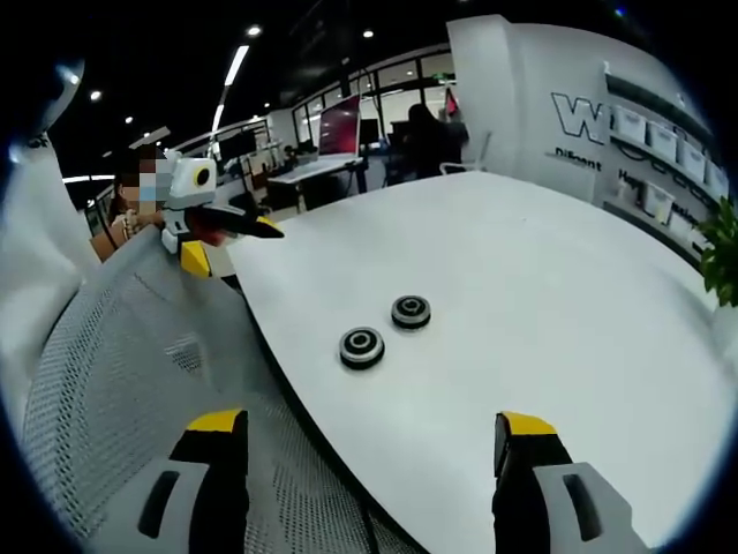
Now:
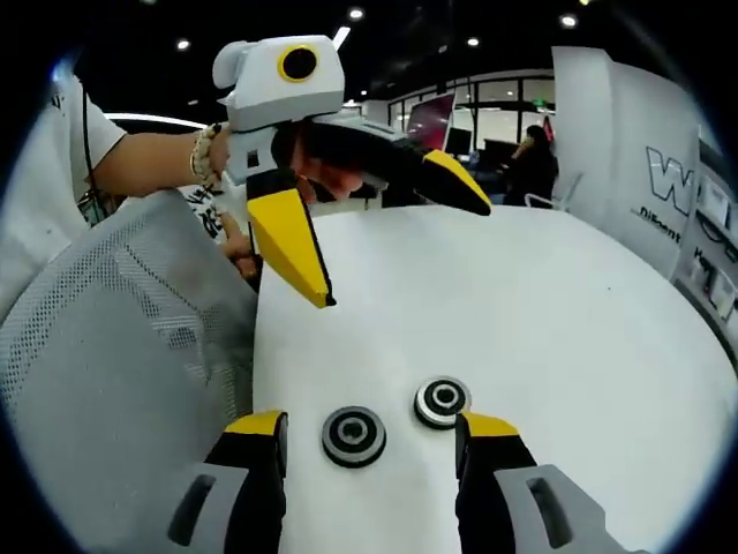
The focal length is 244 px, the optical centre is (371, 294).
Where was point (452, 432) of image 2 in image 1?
[424, 328]
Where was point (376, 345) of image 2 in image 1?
[351, 296]
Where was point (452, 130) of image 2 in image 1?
[362, 122]
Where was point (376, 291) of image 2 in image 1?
[337, 265]
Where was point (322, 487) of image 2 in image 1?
[355, 390]
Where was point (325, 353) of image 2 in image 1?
[318, 312]
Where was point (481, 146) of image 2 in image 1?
[389, 130]
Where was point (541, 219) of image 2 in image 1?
[456, 183]
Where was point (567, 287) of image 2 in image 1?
[484, 227]
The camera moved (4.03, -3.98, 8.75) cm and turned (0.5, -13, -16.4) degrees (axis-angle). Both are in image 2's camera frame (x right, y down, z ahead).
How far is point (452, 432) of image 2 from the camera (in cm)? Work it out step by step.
In image 1: (424, 328)
Lens distortion: too large to triangulate
Depth by eye: about 15.2 cm
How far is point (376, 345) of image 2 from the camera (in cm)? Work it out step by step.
In image 1: (351, 296)
Lens distortion: small
Without the rotation = (351, 296) rotated by (-0.5, 13, 16.4) degrees = (406, 300)
Shift in y = 300 - 345 = -45 px
Pixels from centre = 300 - 294 = 6 px
Depth = (focal length * move down - pixels from centre * move ahead) / shift = (244 * (-3.98) - 6 * 8.75) / (-45) = (-971.12 - 52.5) / (-45) = -1023.62 / (-45) = 22.7 cm
